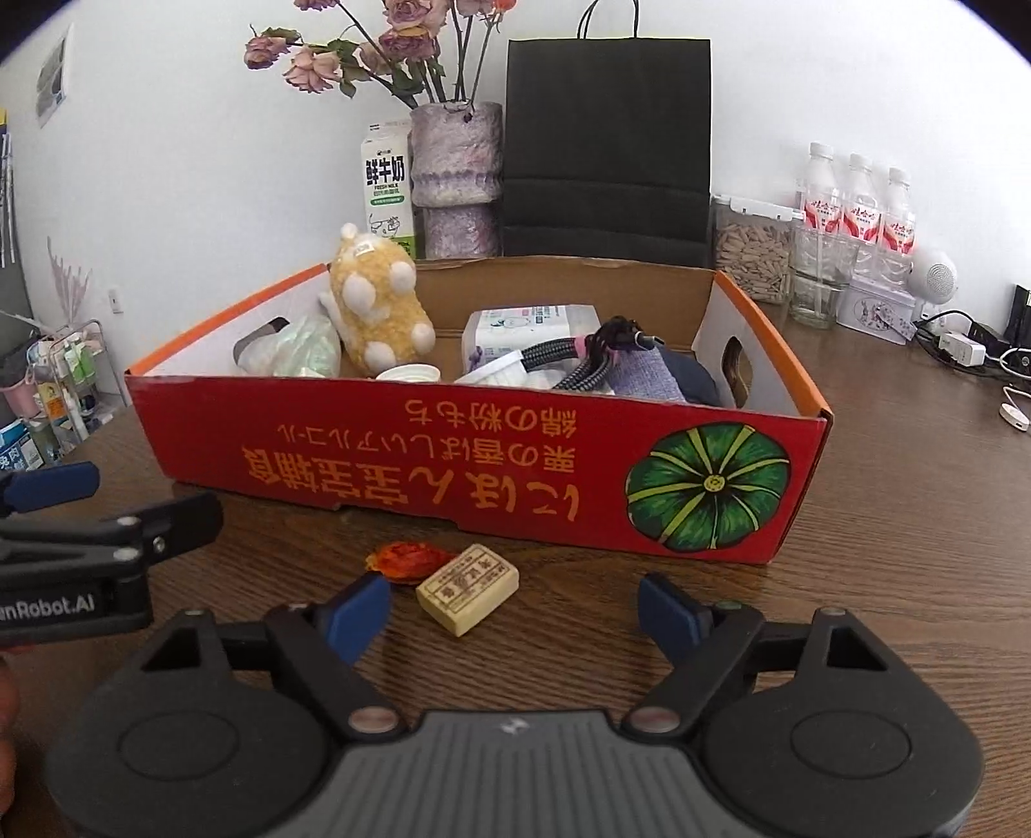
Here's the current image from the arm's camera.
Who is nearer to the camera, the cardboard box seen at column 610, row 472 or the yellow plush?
the cardboard box
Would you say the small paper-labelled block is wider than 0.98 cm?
yes
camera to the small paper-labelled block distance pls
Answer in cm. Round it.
16 cm
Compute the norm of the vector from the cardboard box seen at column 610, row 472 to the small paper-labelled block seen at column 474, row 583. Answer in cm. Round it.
6 cm
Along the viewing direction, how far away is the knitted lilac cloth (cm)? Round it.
21 cm
